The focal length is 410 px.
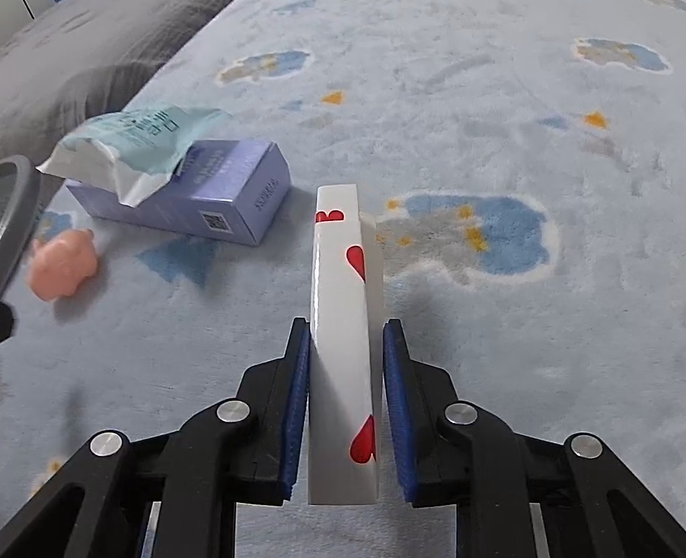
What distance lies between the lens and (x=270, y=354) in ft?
0.552

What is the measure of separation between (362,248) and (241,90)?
0.237m

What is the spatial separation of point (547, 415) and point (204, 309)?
154 millimetres

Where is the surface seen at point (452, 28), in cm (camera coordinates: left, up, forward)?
(-9.3, 20.8, 29.2)

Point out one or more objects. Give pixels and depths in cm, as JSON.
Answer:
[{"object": "white card pack", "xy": [343, 293], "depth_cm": 12.0}, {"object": "blue blanket", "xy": [578, 353], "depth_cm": 13.9}]

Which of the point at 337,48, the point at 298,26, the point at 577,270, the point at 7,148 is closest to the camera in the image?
the point at 577,270

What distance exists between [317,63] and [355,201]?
216mm

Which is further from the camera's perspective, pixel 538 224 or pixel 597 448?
pixel 538 224

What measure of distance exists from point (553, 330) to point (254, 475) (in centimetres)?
12.6

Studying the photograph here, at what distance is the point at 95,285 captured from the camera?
0.214m

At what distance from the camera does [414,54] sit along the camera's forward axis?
0.902 ft

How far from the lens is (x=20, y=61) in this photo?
64.2 cm

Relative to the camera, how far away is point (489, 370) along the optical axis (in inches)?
5.70

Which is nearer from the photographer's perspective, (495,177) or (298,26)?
(495,177)

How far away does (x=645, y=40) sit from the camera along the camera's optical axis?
242 millimetres

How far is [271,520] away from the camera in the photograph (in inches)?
5.14

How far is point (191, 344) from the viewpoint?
0.586 feet

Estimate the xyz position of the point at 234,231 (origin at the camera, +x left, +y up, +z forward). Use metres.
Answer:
(0.053, 0.023, 0.196)
